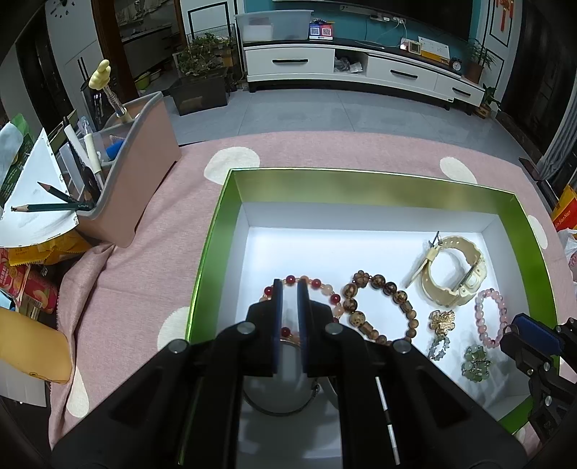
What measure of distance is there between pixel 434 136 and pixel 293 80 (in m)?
1.038

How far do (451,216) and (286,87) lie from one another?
158.2 centimetres

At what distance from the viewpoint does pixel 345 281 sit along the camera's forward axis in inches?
6.87

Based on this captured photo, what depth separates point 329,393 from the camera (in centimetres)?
12.4

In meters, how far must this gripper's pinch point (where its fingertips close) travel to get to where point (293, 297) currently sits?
0.043

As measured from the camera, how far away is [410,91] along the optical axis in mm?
1292

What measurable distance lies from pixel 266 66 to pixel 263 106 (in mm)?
325

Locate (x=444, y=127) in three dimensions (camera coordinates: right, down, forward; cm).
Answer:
(112.9, -73.5, 118.4)

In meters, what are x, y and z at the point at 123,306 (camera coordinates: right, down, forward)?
(-0.161, 0.076, 0.162)

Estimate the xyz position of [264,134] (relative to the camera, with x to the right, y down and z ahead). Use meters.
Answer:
(-0.033, -0.131, 0.289)

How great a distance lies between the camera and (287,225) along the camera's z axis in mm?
198

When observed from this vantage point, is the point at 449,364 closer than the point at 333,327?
No

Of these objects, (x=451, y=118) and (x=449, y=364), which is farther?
(x=451, y=118)

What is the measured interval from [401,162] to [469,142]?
153.5 cm

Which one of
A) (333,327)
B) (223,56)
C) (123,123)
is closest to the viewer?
(333,327)

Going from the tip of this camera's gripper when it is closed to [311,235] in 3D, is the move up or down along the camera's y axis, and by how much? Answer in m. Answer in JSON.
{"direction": "up", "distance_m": 0.029}

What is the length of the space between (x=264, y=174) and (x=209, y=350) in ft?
0.378

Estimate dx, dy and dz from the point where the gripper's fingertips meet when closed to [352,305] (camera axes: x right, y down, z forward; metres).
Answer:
(0.049, 0.024, 0.027)

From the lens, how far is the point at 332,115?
3.844 feet

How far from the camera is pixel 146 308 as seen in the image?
164mm

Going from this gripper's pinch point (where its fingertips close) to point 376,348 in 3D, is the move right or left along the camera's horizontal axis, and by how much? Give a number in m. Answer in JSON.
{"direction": "right", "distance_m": 0.034}

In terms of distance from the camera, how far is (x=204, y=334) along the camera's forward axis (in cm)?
10.4

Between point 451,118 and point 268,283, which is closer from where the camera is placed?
point 268,283

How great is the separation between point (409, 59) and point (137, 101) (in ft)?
5.605

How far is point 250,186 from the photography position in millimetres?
160

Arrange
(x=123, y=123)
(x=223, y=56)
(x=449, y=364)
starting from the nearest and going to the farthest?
(x=449, y=364)
(x=123, y=123)
(x=223, y=56)

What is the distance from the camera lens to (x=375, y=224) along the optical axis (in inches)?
7.46
